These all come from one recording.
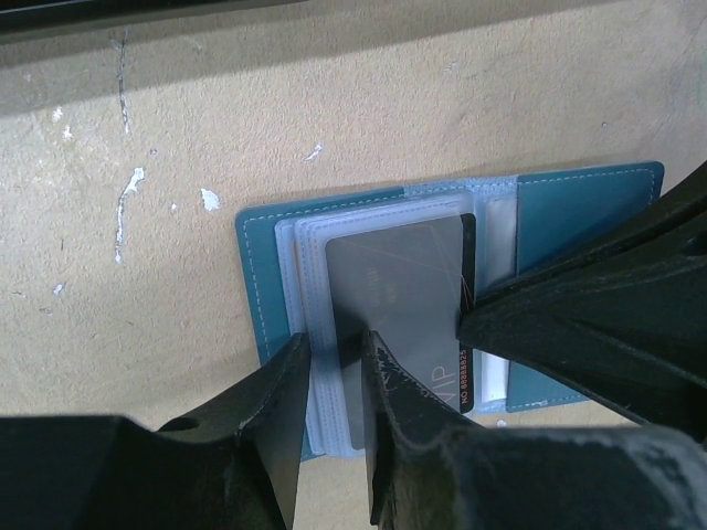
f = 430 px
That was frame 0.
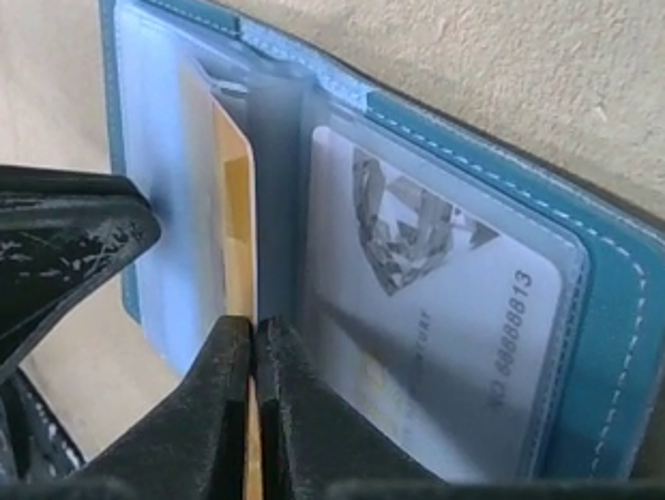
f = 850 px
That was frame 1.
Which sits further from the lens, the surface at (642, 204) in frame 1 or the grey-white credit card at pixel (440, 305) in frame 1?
grey-white credit card at pixel (440, 305) in frame 1
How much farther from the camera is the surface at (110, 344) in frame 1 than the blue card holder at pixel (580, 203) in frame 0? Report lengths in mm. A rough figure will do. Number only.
134
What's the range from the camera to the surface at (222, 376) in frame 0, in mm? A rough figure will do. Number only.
155
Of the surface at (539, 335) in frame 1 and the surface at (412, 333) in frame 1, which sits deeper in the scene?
surface at (412, 333) in frame 1
